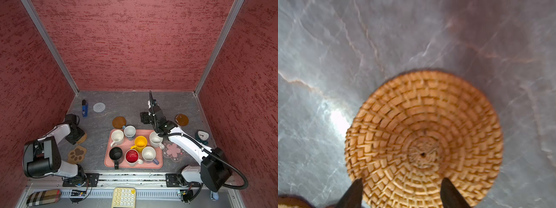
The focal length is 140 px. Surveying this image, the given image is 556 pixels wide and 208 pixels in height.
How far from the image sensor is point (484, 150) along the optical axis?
10.6 cm

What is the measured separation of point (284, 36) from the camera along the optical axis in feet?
0.267

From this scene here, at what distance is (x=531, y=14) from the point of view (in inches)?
3.83

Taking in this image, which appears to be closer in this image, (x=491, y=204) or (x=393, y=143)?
(x=393, y=143)

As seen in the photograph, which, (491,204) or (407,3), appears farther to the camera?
(491,204)

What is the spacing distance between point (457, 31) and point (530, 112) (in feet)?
0.240

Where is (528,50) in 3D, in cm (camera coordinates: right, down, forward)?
(7.1, -3.2, 10.2)

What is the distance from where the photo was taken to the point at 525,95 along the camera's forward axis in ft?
0.352

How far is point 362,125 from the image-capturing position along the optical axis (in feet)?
0.306

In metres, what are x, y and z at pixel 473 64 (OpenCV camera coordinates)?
(0.036, -0.024, 0.099)

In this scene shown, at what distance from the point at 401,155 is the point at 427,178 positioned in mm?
25

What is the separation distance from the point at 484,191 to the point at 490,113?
5.5 cm

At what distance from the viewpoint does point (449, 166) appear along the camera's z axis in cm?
10.5

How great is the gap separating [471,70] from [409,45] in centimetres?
4.3

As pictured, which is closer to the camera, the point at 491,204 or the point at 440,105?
the point at 440,105

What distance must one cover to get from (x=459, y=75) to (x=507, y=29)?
38mm

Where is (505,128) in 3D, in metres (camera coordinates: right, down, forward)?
(0.062, 0.016, 0.111)

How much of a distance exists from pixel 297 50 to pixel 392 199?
0.114 metres

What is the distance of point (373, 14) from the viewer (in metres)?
0.086

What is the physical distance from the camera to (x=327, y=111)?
9.3 centimetres

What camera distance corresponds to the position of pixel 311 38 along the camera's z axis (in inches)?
3.28
